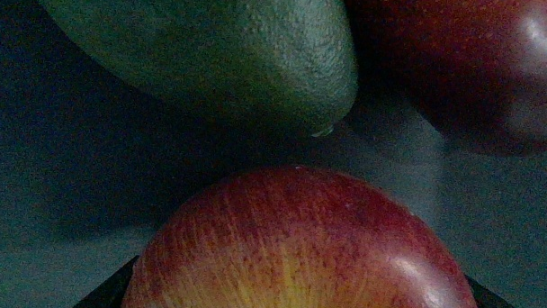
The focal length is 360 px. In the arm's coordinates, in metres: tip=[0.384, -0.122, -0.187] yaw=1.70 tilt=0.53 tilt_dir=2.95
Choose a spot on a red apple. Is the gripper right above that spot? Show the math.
Red apple: pixel (295, 277)
Where the gripper would land: (287, 271)
Error right in the picture ≈ -0.009 m (measured parallel to the ground, though from here the point appears right of the landing spot)
Error up in the picture ≈ 0.009 m
Picture right, in the arm's axes = (cos(yaw), sin(yaw)) = (cos(1.70), sin(1.70)) = (-0.129, 0.992)
Picture up, in the arm's axes = (-sin(yaw), cos(yaw)) = (-0.992, -0.129)
Move = error right · picture right + error up · picture up = -0.009 · (-0.129, 0.992) + 0.009 · (-0.992, -0.129) = (-0.008, -0.010) m
New position = tip + move = (0.384, -0.122) + (-0.008, -0.010) = (0.376, -0.132) m
Length of the move = √((-0.008)² + (-0.010)²) = 0.013 m
Lined up (within 0.02 m)? 0.013 < 0.02, so yes
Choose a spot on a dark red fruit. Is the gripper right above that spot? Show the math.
Dark red fruit: pixel (457, 51)
Where the gripper would land: (287, 271)
Error right in the picture ≈ 0.029 m
Error up in the picture ≈ 0.054 m
Picture right, in the arm's axes = (cos(yaw), sin(yaw)) = (cos(1.70), sin(1.70)) = (-0.129, 0.992)
Picture up, in the arm's axes = (-sin(yaw), cos(yaw)) = (-0.992, -0.129)
Move = error right · picture right + error up · picture up = 0.029 · (-0.129, 0.992) + 0.054 · (-0.992, -0.129) = (-0.057, 0.022) m
New position = tip + move = (0.384, -0.122) + (-0.057, 0.022) = (0.327, -0.100) m
Length of the move = √((-0.057)² + 0.022²) = 0.061 m
Lined up (within 0.02 m)? 0.061 ≥ 0.02, so no
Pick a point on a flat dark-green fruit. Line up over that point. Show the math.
Flat dark-green fruit: pixel (215, 43)
Where the gripper would land: (287, 271)
Error right in the picture ≈ -0.022 m
Error up in the picture ≈ 0.050 m
Picture right, in the arm's axes = (cos(yaw), sin(yaw)) = (cos(1.70), sin(1.70)) = (-0.129, 0.992)
Picture up, in the arm's axes = (-sin(yaw), cos(yaw)) = (-0.992, -0.129)
Move = error right · picture right + error up · picture up = -0.022 · (-0.129, 0.992) + 0.050 · (-0.992, -0.129) = (-0.047, -0.028) m
New position = tip + move = (0.384, -0.122) + (-0.047, -0.028) = (0.337, -0.150) m
Length of the move = √((-0.047)² + (-0.028)²) = 0.055 m
Lined up to begin with (within 0.02 m)? 0.055 ≥ 0.02, so no
